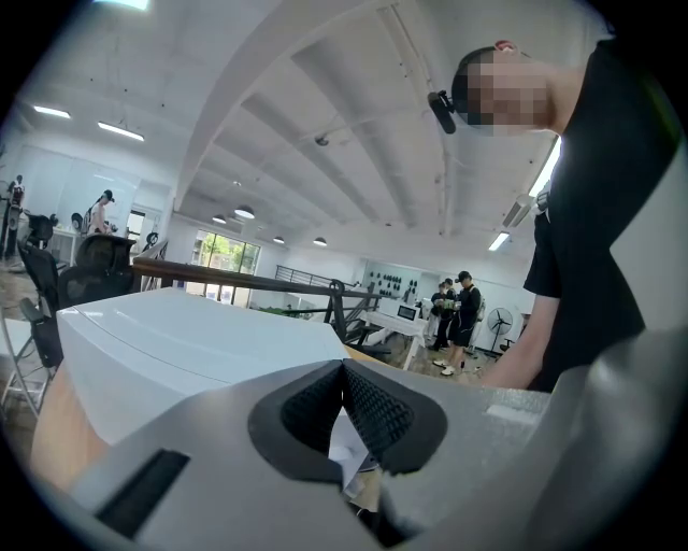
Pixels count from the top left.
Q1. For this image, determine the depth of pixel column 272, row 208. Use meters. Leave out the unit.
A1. 5.42

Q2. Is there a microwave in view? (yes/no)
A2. Yes.

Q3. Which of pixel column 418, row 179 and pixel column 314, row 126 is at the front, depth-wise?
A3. pixel column 314, row 126

